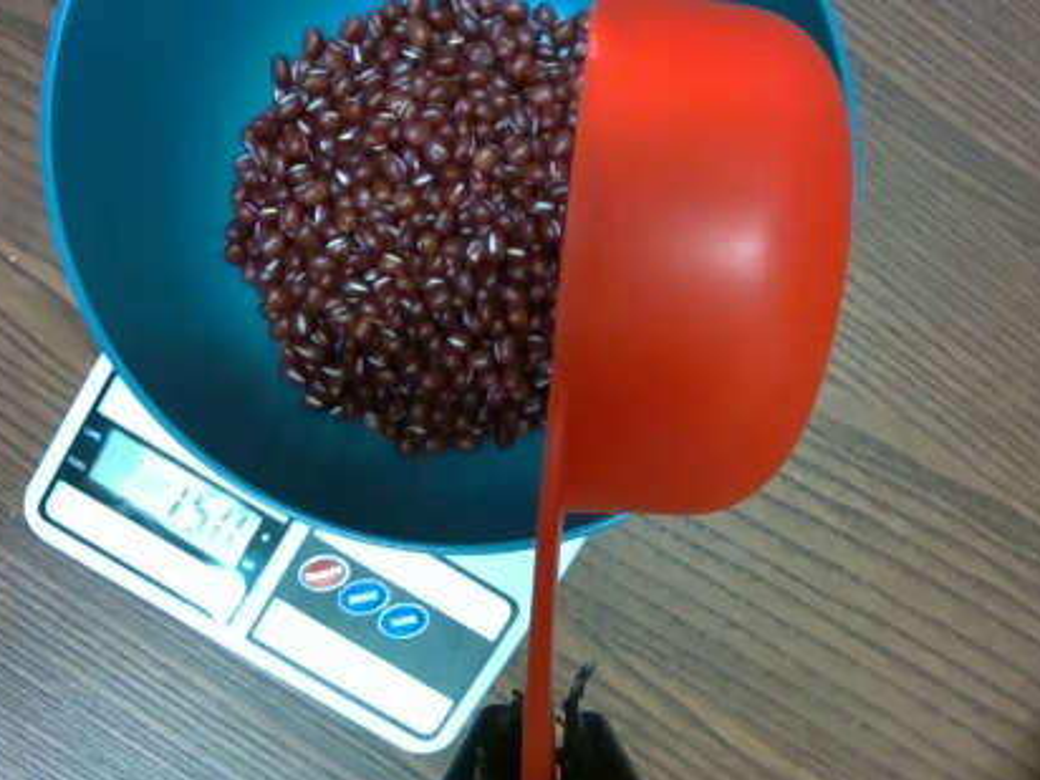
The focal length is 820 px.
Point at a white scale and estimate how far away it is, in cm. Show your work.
Location: (379, 627)
Edge pixels: (54, 441), (503, 666)
Apparent size = sqrt((503 - 54)**2 + (666 - 441)**2) = 502 px
Actual size ~ 15.2 cm
Distance from the camera = focal length * actual size / apparent size = 820 * 15.2 / 502 = 24.8 cm
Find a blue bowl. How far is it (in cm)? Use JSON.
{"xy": [155, 87], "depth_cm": 18.6}
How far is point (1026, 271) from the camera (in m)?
0.285
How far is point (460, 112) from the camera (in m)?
0.213
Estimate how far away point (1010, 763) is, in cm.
29.3
